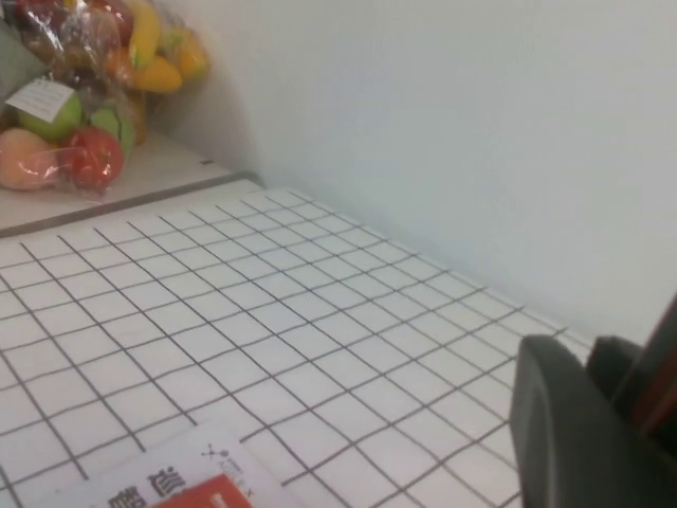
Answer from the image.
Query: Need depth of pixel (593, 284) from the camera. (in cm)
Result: About 60.3 centimeters from the camera.
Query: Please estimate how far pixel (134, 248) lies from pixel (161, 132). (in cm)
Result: Approximately 52.4 centimeters.
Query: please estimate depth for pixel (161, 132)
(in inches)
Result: Close to 45.3 inches.
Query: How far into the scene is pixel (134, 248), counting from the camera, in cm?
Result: Looks like 68.2 centimeters.
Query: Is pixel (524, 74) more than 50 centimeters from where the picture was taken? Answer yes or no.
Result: yes
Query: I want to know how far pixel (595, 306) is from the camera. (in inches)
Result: 23.9 inches.
